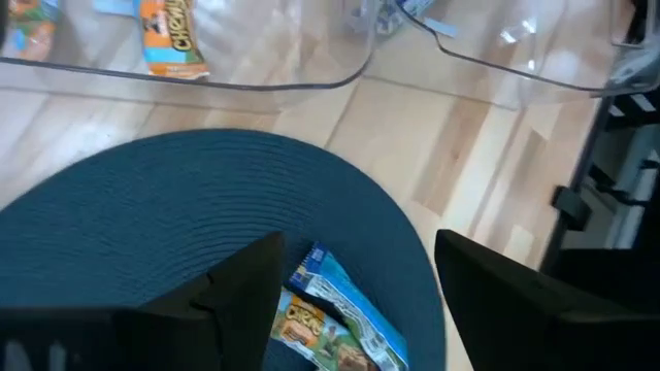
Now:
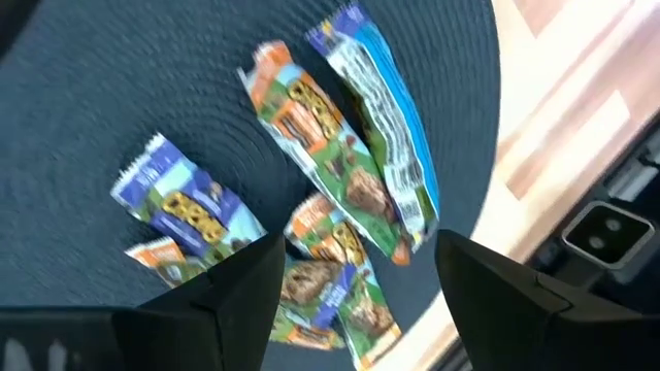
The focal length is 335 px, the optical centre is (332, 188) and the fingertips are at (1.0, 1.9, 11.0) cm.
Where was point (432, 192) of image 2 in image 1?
[398, 347]
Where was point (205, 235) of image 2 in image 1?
out of view
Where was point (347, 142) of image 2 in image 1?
[330, 331]
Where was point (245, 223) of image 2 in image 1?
out of view
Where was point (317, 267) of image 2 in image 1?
out of view
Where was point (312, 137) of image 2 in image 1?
[306, 338]
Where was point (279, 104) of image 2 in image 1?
[282, 325]
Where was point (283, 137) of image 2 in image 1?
[288, 341]
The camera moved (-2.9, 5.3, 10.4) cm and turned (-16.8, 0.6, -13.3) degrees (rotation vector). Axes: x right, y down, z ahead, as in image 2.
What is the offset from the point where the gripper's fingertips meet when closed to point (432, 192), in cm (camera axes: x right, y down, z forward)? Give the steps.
Match in image 1: (398, 347)
Lens distortion: small
Without the rotation = (398, 347) rotated by (16.8, -0.6, 13.3) degrees = (364, 248)
Disparity in x = 364 - 432 = -68 px
Pixels from centre = 364 - 332 = 32 px
Depth = (focal length * move right - pixels from centre * move ahead) / disparity = (335 * (-2.9) - 32 * 10.4) / (-68) = (-971.5 - 332.8) / (-68) = -1304.3 / (-68) = 19.2 cm
Right of the camera = (x - centre x) * depth / focal length = (432 - 332) * 19.2 / 335 = 5.7 cm
Down from the camera = (y - centre y) * depth / focal length = (192 - 188) * 19.2 / 335 = 0.2 cm
Offset = (right, down, depth) - fingertips = (5.7, 0.2, 19.2) - (1.0, 1.9, 11.0) = (4.7, -1.7, 8.2) cm
If I closed now, would that point be between the fingertips? no
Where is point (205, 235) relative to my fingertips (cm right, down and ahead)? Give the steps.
Match in image 1: out of view, so can't triangulate
Depth by eye ~ 16.8 cm
Right of the camera = (x - centre x) * depth / focal length = (205 - 332) * 16.8 / 335 = -6.4 cm
Down from the camera = (y - centre y) * depth / focal length = (235 - 188) * 16.8 / 335 = 2.4 cm
Offset = (right, down, depth) - fingertips = (-6.4, 2.4, 16.8) - (1.0, 1.9, 11.0) = (-7.4, 0.5, 5.8) cm
If I closed now, would that point be between the fingertips? no
